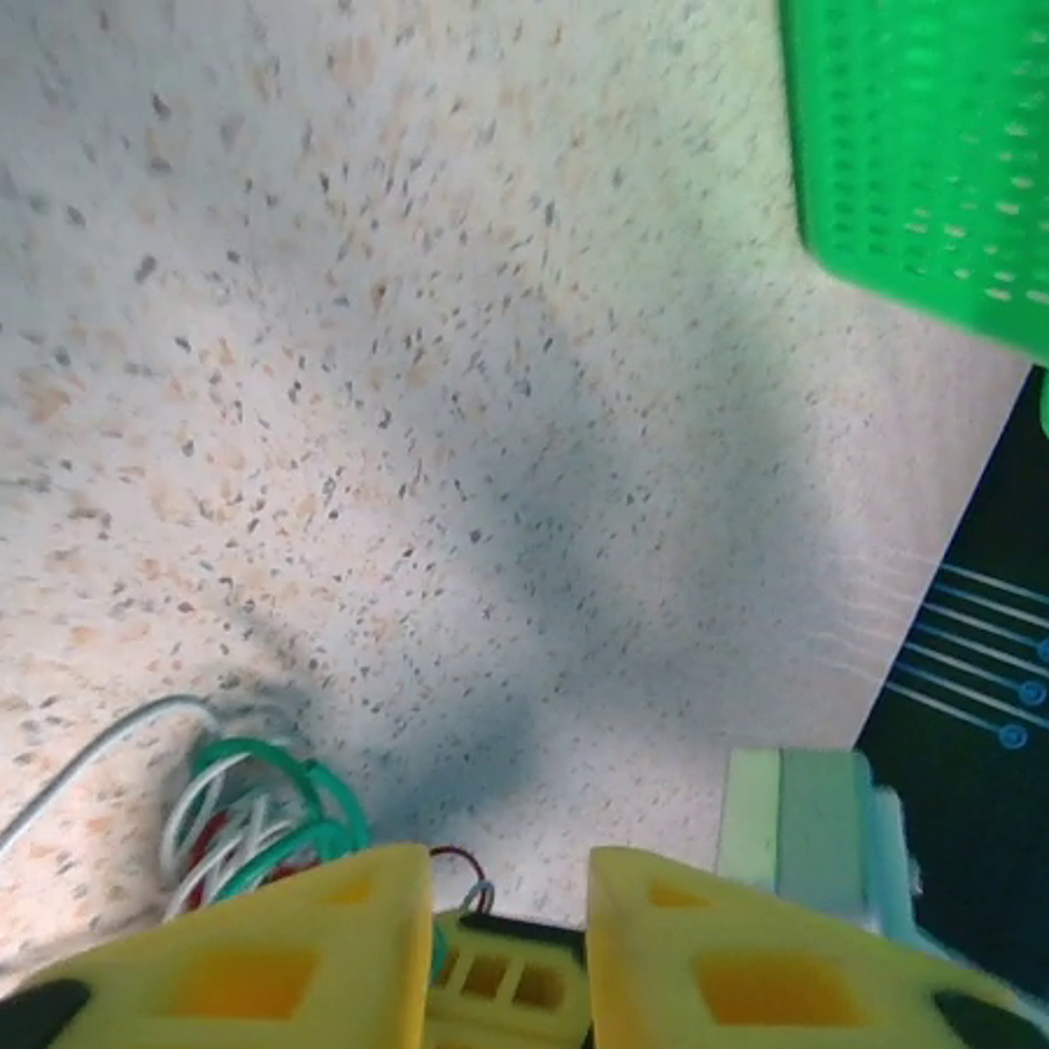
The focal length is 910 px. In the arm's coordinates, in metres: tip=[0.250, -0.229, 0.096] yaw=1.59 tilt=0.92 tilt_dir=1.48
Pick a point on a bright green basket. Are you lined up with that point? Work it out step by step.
Bright green basket: at (1017, 164)
Spot straight below the gripper: (64, 598)
Gap right in the image: about 0.212 m
Gap up in the image: about 0.044 m
Image right, in the arm's axes = (cos(yaw), sin(yaw)) = (cos(1.59), sin(1.59)) = (-0.019, 1.000)
Image up, in the arm's axes = (-sin(yaw), cos(yaw)) = (-1.000, -0.019)
Move = gap right * image right + gap up * image up = 0.212 * (-0.019, 1.000) + 0.044 * (-1.000, -0.019) = (-0.048, 0.211) m
Target = tip + move = (0.250, -0.229) + (-0.048, 0.211) = (0.202, -0.018) m
Distance to move = sqrt((-0.048)^2 + 0.211^2) = 0.216 m
Lined up (within 0.02 m)? 0.216 >= 0.02, so no
